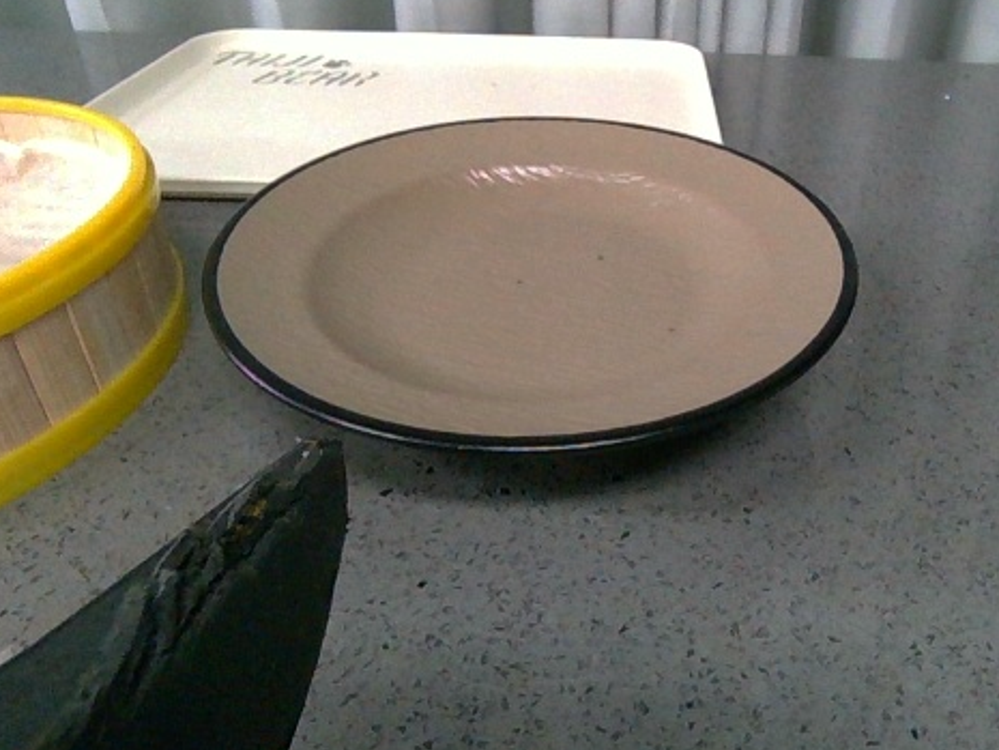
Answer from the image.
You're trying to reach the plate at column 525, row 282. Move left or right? From what I can see, left.
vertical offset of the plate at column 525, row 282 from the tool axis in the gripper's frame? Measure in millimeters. It's 102 mm down.
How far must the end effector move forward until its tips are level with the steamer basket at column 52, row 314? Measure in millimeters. Roughly 136 mm.
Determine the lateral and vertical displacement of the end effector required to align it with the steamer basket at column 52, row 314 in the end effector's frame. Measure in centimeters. It's 17.3 cm left and 6.8 cm down.
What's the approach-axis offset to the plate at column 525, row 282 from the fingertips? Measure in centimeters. Close to 21.1 cm.
